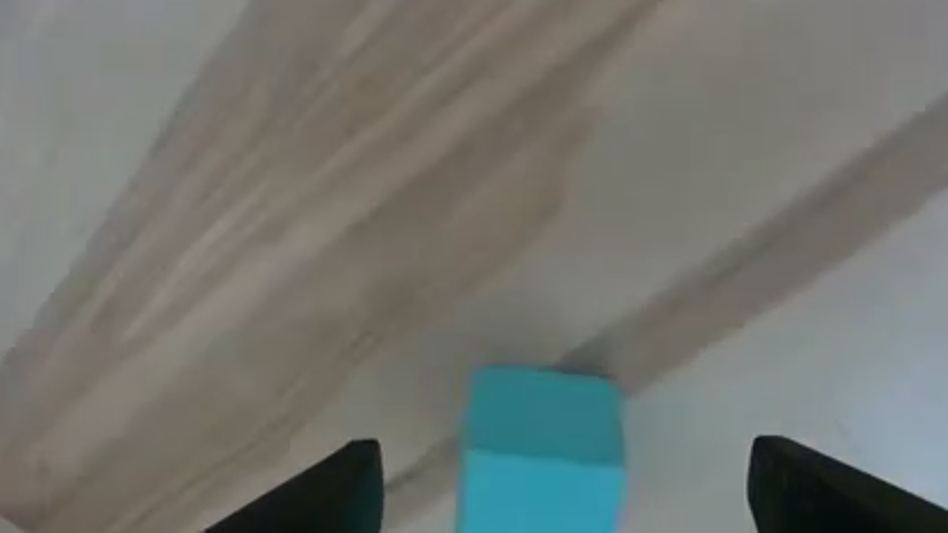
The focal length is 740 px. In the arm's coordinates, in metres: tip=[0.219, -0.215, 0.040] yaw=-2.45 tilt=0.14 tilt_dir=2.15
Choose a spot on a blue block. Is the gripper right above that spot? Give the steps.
Blue block: pixel (540, 475)
Going straight down, the gripper lands at: (550, 329)
Offset right in the picture ≈ -0.003 m
Offset up in the picture ≈ -0.016 m
Picture right, in the arm's axes = (cos(yaw), sin(yaw)) = (cos(-2.45), sin(-2.45)) = (-0.770, -0.638)
Picture up, in the arm's axes = (-sin(yaw), cos(yaw)) = (0.638, -0.770)
Move = offset right * picture right + offset up * picture up = -0.003 * (-0.770, -0.638) + (-0.016) * (0.638, -0.770) = (-0.008, 0.014) m
New position = tip + move = (0.219, -0.215) + (-0.008, 0.014) = (0.211, -0.201) m
Distance to move = sqrt((-0.008)^2 + 0.014^2) = 0.016 m
Lined up (within 0.02 m)? 0.016 < 0.02, so yes
